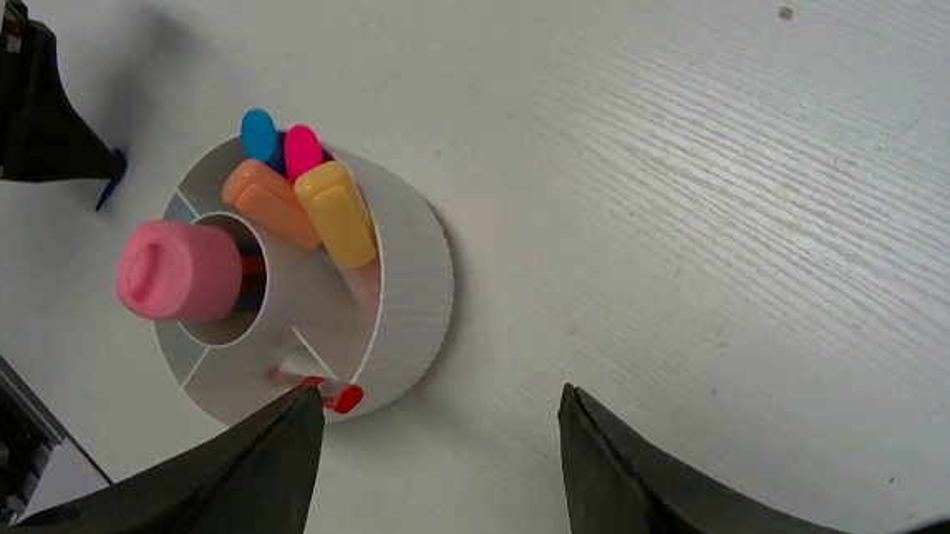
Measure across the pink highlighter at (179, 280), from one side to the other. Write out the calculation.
Physical size ~ 3.9 cm
Edge pixels: (176, 321), (184, 225)
Size in the image = sqrt((184 - 176)**2 + (321 - 225)**2) = 96 px
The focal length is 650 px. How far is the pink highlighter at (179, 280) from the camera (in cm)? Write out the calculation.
Distance from the camera = focal length * physical size / size in the image = 650 * 3.9 / 96 = 26.4 cm
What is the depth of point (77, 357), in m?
0.516
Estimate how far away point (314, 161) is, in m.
0.281
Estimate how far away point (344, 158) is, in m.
0.301
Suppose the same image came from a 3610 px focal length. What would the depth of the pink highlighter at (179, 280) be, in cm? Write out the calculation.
Distance from the camera = focal length * physical size / size in the image = 3610 * 3.9 / 96 = 146.7 cm
